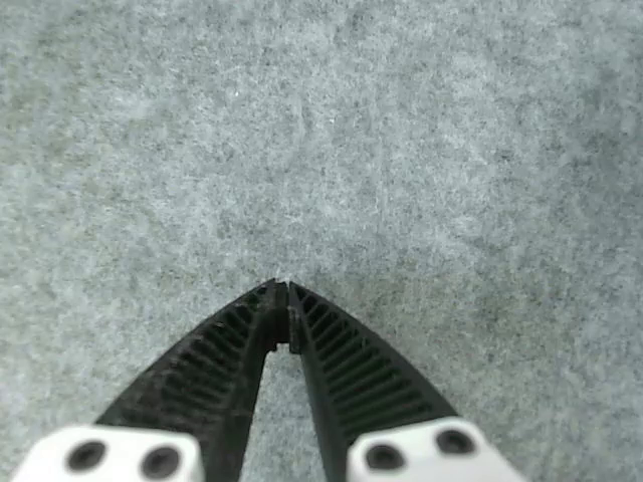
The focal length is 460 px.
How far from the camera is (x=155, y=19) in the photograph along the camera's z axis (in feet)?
0.467

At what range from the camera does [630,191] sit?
146mm

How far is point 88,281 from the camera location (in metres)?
0.137

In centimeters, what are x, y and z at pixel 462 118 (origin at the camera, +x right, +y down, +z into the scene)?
(4.6, -3.7, 14.4)

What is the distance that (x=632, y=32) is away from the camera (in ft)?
0.489

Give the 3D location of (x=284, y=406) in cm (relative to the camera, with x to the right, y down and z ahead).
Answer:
(-0.9, 5.1, 13.7)

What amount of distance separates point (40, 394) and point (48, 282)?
3.3 cm

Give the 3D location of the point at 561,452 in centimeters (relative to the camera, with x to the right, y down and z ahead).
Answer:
(7.5, 6.6, 14.0)

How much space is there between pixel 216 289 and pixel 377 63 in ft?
0.283

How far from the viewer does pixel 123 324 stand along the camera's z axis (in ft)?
0.449

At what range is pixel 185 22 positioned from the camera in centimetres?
14.3

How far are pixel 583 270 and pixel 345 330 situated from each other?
0.086m

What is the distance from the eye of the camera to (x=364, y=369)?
0.309 feet

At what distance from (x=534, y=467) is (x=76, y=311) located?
0.478 feet

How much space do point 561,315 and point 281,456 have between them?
95 millimetres

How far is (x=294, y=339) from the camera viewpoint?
0.380 feet

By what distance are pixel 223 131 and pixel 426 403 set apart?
0.322 ft

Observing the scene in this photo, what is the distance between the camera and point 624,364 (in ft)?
0.468
